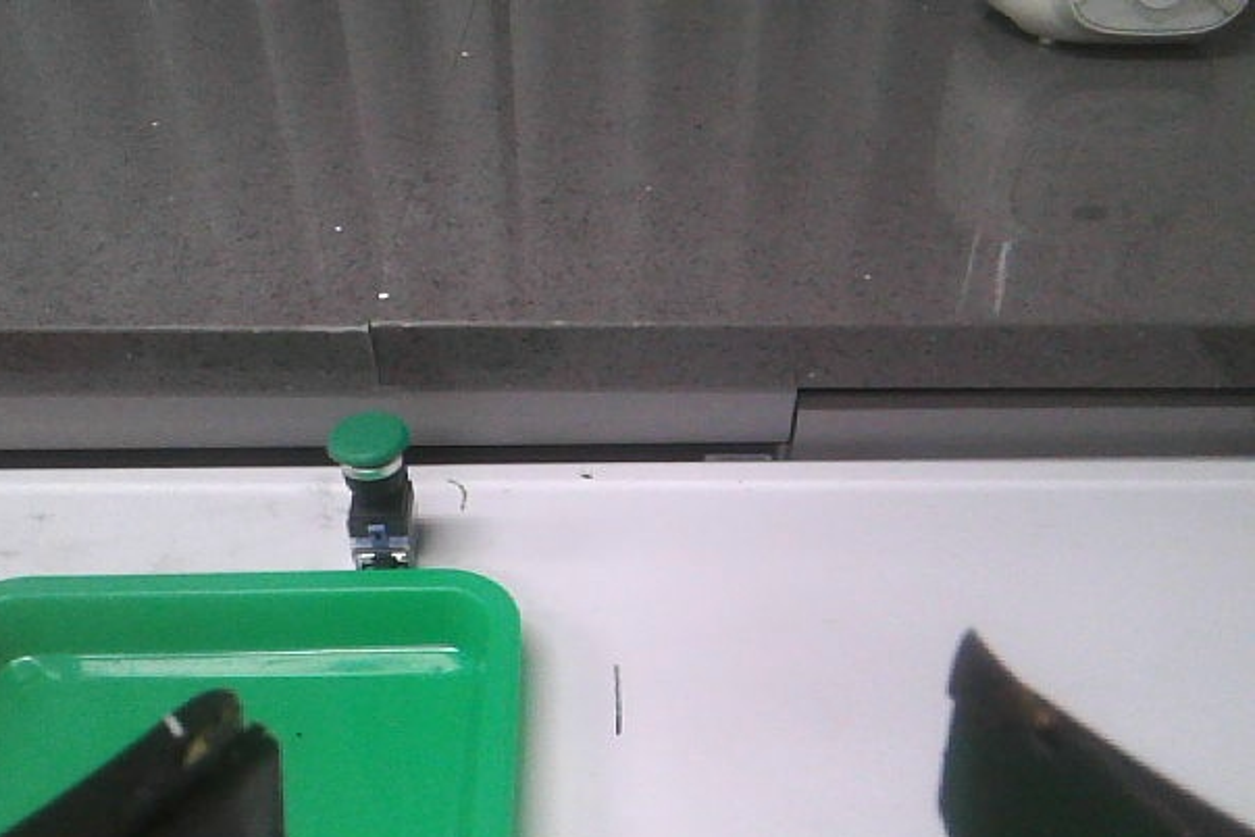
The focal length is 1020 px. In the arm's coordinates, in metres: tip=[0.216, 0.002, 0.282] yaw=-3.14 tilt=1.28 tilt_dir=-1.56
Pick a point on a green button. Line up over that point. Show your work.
Green button: at (369, 490)
Spot straight below the gripper: below the image
Offset right in the image ≈ -0.115 m
Offset up in the image ≈ 0.308 m
Image right, in the arm's axes = (cos(yaw), sin(yaw)) = (cos(-3.14), sin(-3.14)) = (-1.000, -0.002)
Image up, in the arm's axes = (-sin(yaw), cos(yaw)) = (0.002, -1.000)
Move = offset right * image right + offset up * image up = -0.115 * (-1.000, -0.002) + 0.308 * (0.002, -1.000) = (0.116, -0.308) m
Target = tip + move = (0.216, 0.002) + (0.116, -0.308) = (0.332, -0.306) m
Distance to move = sqrt(0.116^2 + (-0.308)^2) = 0.329 m
Lined up to begin with (within 0.02 m)? 0.329 >= 0.02, so no
